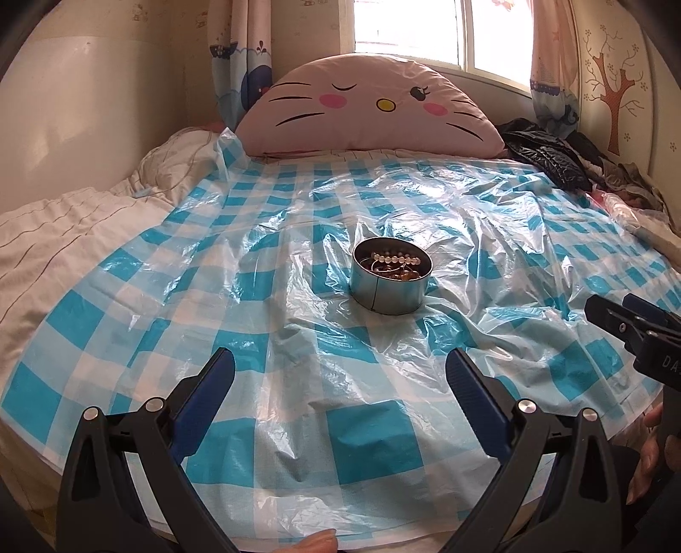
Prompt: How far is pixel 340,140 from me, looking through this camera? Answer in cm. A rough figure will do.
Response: 89 cm.

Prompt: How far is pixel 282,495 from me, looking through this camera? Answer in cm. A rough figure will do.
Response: 12 cm.

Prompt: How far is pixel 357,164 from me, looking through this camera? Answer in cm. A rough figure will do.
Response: 83 cm.

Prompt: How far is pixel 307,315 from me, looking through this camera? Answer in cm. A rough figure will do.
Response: 28 cm.

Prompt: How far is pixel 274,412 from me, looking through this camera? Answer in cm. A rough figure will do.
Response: 18 cm.

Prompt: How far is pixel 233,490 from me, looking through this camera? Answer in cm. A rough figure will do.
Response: 12 cm.

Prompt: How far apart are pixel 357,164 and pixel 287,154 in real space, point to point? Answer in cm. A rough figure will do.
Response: 28 cm.

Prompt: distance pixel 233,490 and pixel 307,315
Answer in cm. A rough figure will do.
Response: 19 cm.

